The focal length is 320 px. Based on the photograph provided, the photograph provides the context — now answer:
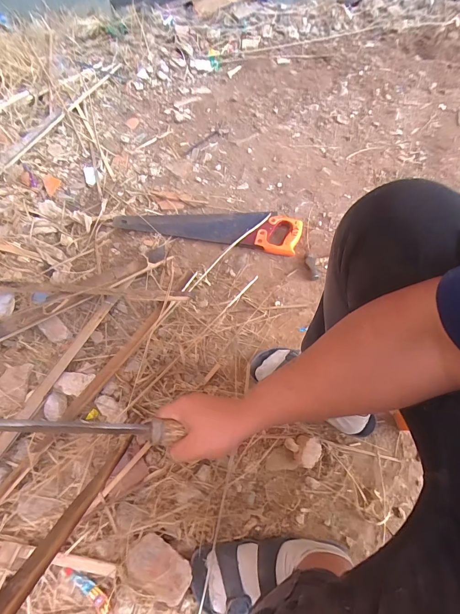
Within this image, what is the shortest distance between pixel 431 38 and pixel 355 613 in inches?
93.88

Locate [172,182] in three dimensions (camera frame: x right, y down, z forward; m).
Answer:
(-0.186, -0.403, 1.030)

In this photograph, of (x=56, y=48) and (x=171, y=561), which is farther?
(x=56, y=48)

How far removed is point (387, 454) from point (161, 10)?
2.23 m

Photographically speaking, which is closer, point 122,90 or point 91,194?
point 91,194

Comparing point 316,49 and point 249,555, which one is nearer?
point 249,555

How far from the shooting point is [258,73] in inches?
55.53

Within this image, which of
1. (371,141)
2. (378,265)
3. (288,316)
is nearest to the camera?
(378,265)

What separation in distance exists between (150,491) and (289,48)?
187.2cm

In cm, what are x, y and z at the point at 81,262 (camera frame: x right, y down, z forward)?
(-41.7, -12.4, 89.2)

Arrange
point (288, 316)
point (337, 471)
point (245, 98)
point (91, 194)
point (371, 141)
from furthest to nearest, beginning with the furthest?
point (245, 98) → point (371, 141) → point (91, 194) → point (288, 316) → point (337, 471)

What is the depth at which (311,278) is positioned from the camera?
2.705ft

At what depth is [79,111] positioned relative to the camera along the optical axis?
4.169 ft

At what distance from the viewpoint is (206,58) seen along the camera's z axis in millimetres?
1468

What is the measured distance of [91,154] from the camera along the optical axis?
1.12 m

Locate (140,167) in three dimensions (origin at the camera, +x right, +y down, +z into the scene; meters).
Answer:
(-0.305, -0.474, 1.077)

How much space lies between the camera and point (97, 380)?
65.4cm

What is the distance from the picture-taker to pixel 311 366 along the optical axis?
0.32 m

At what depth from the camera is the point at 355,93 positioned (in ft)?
4.25

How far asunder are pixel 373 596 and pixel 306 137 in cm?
123.3

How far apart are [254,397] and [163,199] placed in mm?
779

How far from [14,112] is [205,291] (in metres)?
1.13

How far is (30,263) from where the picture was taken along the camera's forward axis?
875mm
